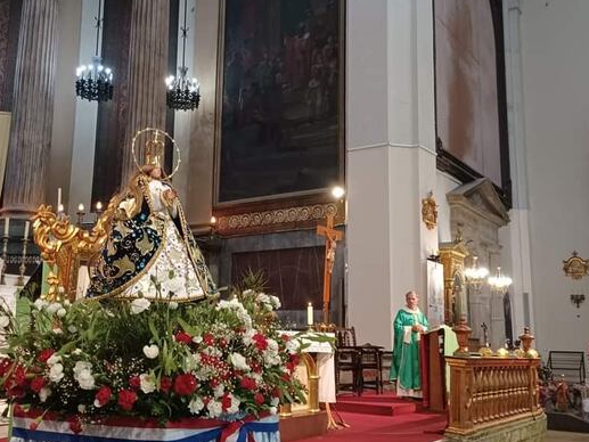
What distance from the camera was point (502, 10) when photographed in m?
18.8

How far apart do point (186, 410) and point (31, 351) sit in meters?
0.65

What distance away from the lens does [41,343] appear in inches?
93.1

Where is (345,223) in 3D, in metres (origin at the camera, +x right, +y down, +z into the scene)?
(0.96, 0.05, 12.03)

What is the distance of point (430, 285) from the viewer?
1170 centimetres

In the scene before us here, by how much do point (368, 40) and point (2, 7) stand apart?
362 inches

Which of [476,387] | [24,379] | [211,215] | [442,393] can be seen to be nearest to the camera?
[24,379]

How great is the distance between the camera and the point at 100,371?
7.27 ft

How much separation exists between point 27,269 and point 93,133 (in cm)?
446

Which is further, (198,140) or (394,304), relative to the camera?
(198,140)

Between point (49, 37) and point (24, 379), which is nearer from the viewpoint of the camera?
point (24, 379)

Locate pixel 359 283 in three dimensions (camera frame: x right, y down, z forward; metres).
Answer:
(1.17, 1.12, 11.54)

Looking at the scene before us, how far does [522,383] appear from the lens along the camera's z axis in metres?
7.95

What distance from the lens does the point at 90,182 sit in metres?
15.0

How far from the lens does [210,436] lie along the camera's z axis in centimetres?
234

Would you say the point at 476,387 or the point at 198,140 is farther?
the point at 198,140

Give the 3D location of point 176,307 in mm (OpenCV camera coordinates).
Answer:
(-463, 336, 2459)

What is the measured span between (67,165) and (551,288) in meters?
12.8

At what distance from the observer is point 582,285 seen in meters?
16.6

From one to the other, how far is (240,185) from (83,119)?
4603 millimetres

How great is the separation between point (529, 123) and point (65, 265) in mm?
16370

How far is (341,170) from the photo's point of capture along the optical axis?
40.6ft

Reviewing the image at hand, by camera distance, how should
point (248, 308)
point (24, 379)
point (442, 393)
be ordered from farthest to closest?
point (442, 393) → point (248, 308) → point (24, 379)
